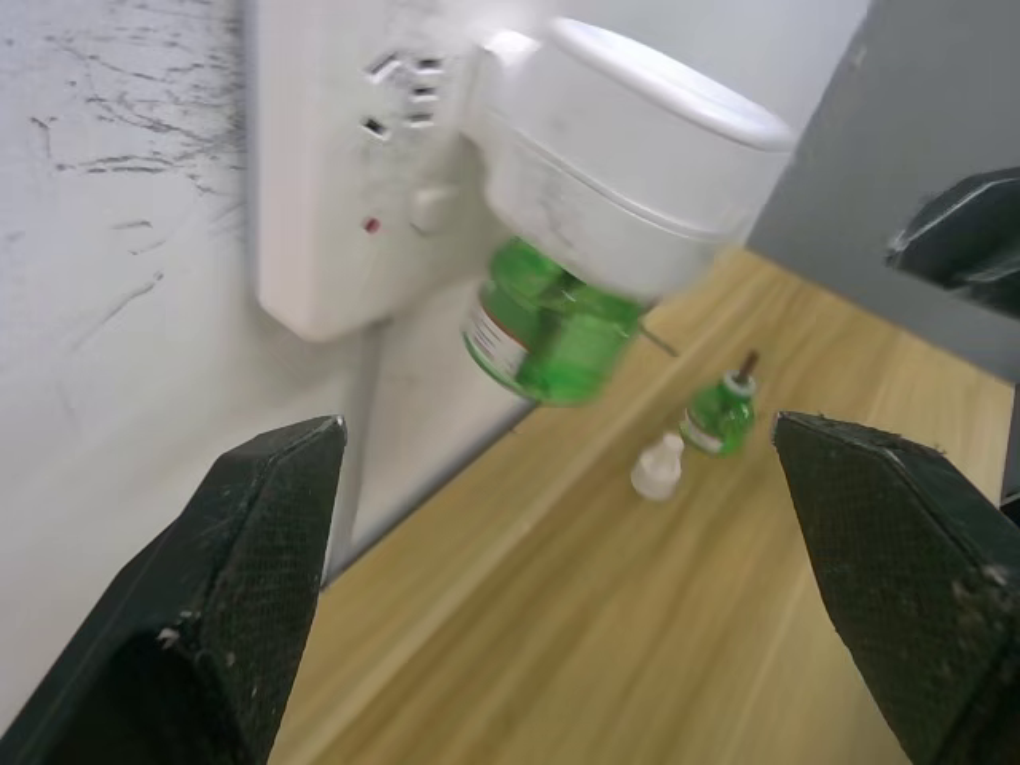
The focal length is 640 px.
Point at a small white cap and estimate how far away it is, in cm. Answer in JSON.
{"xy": [657, 470], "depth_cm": 37.8}
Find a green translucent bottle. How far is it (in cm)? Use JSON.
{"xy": [544, 330], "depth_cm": 15.7}
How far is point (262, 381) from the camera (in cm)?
19.3
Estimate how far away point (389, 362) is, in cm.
24.7
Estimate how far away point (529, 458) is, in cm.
39.6
